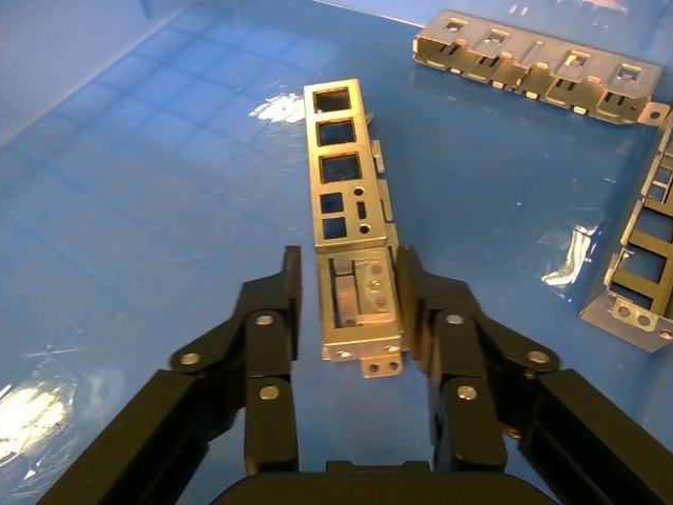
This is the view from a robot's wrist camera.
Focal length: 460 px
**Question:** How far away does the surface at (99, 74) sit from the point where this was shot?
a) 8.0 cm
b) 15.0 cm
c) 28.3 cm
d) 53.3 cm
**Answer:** c)

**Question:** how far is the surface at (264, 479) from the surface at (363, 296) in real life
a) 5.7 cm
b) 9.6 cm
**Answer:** b)

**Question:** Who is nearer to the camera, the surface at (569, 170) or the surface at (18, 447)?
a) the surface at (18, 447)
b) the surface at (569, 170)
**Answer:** a)

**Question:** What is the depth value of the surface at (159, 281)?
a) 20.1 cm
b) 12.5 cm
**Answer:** a)

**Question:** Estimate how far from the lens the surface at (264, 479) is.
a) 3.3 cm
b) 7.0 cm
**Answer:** b)

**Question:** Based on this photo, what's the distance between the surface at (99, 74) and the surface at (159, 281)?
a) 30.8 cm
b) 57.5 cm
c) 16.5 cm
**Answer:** c)

